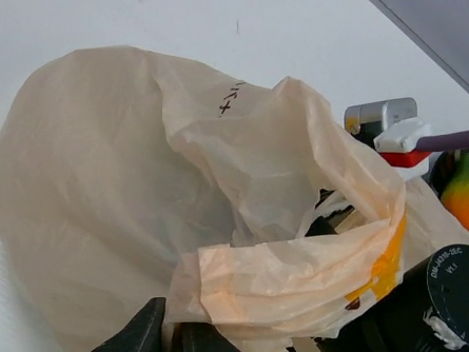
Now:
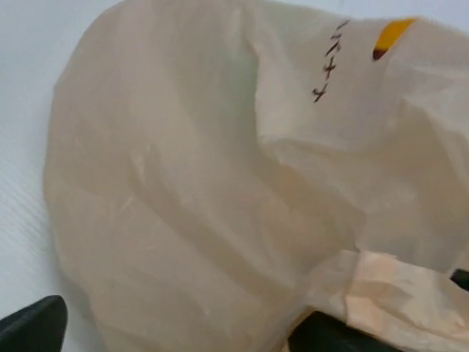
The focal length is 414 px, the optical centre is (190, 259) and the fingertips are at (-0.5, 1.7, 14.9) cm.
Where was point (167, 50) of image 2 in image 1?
[89, 95]
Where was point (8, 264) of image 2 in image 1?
out of view
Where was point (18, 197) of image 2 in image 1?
out of view
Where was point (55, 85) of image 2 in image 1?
out of view
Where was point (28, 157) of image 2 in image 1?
out of view
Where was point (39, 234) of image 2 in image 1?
[1, 264]
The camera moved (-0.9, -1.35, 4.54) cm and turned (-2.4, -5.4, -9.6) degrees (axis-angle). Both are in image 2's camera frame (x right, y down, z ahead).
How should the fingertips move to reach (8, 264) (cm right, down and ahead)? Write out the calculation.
Same point in image 1: out of view, so can't triangulate
Depth by eye: about 26.6 cm
Right of the camera = (x - centre x) * depth / focal length = (8 - 190) * 26.6 / 414 = -11.7 cm
Down from the camera = (y - centre y) * depth / focal length = (264 - 259) * 26.6 / 414 = 0.3 cm
From the fingertips = (right, down, depth) - fingertips = (-11.7, 0.3, 26.6) - (-0.5, 1.7, 14.9) = (-11.2, -1.4, 11.7) cm
Would the fingertips close on that exact spot? no
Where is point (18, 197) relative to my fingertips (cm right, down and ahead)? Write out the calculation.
Same point in image 1: out of view, so can't triangulate
Depth by eye: about 27.2 cm
Right of the camera = (x - centre x) * depth / focal length = (18 - 190) * 27.2 / 414 = -11.3 cm
Down from the camera = (y - centre y) * depth / focal length = (197 - 259) * 27.2 / 414 = -4.1 cm
From the fingertips = (right, down, depth) - fingertips = (-11.3, -4.1, 27.2) - (-0.5, 1.7, 14.9) = (-10.8, -5.8, 12.3) cm
Would the fingertips close on that exact spot? no
